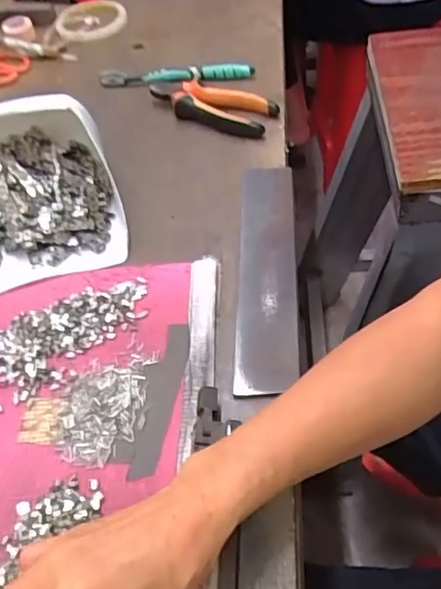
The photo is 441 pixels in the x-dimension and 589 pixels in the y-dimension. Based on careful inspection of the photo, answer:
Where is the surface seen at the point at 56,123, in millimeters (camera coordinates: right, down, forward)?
(-159, -167, 574)

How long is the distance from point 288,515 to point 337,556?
0.732 meters

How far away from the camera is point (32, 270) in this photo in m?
0.528

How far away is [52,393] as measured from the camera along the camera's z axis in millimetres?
444

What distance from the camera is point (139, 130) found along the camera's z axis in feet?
2.140

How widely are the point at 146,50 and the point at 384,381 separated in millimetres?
612

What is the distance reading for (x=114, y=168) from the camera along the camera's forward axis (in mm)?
609

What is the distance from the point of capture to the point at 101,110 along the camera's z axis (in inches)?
27.95

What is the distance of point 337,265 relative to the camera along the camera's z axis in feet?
3.838

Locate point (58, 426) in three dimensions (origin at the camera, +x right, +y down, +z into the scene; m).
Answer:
(-0.115, 0.094, 0.426)

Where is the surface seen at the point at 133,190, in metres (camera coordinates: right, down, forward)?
(-0.087, -0.106, 0.593)

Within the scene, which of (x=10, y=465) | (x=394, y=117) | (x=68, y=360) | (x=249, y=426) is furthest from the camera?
(x=394, y=117)

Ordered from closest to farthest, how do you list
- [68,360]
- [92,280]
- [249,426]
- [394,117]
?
[249,426] < [68,360] < [92,280] < [394,117]

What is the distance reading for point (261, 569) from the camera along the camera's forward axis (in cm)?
36.0

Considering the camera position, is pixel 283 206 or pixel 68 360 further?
pixel 283 206

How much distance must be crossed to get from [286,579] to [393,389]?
0.133 metres

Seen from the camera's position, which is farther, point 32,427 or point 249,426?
point 32,427

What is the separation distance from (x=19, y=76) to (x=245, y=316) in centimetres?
50.2

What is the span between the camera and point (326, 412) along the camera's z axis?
34.0 centimetres

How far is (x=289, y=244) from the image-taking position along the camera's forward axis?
50.1cm

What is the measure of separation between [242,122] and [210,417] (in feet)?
1.120

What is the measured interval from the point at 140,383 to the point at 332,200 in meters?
0.658
